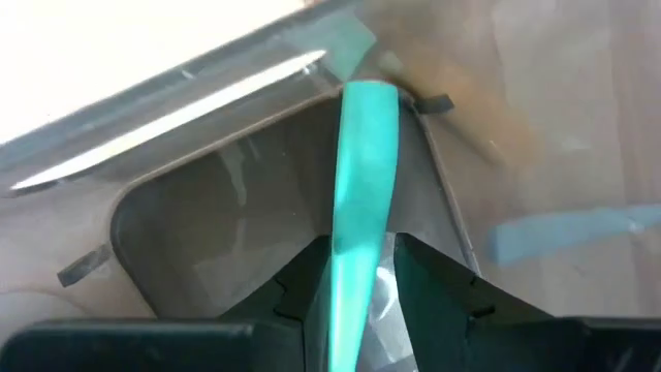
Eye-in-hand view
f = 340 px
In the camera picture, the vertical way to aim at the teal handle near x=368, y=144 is up.
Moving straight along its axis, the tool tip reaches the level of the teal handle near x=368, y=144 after 5 millimeters.
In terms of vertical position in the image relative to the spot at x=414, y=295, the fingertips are further up.
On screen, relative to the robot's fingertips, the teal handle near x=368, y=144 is higher.
